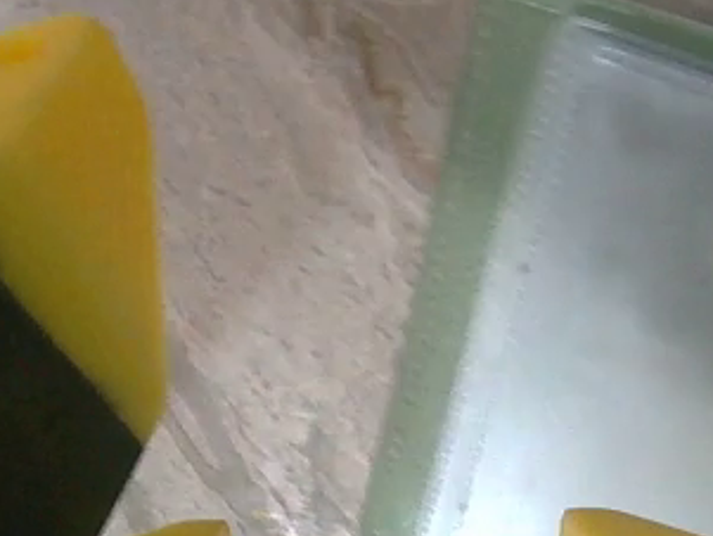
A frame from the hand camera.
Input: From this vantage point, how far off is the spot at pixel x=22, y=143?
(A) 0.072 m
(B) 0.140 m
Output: (A)
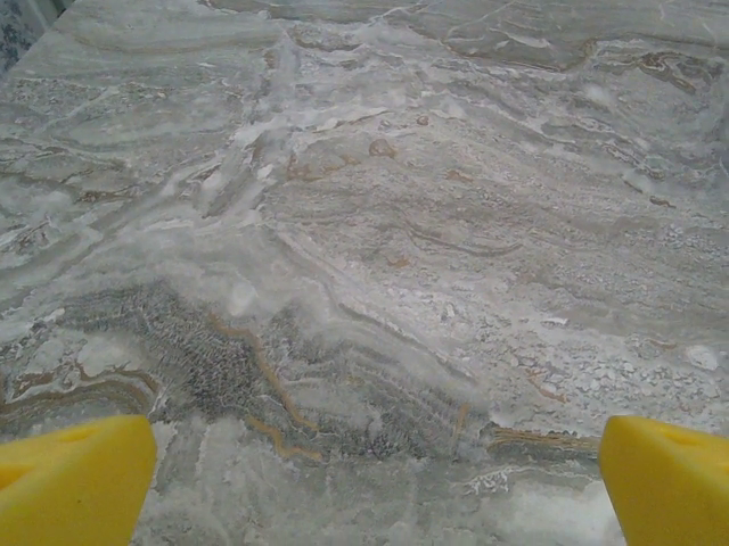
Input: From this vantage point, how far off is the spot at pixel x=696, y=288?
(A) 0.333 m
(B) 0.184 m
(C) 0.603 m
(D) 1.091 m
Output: (B)
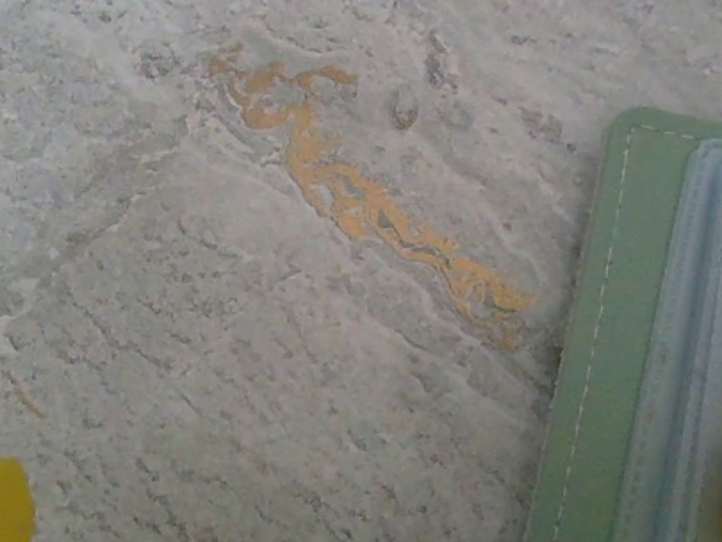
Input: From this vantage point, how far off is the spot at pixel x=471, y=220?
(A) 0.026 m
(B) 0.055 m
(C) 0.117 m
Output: (C)
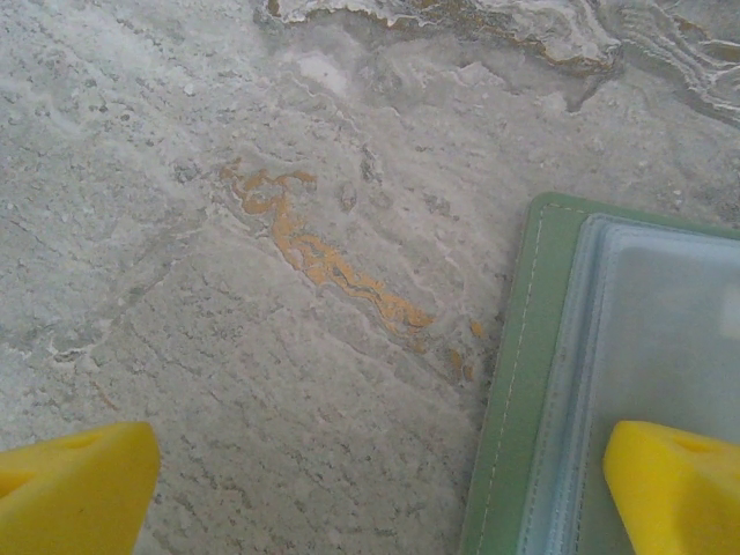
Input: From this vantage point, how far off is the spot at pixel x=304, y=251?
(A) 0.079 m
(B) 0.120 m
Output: (B)
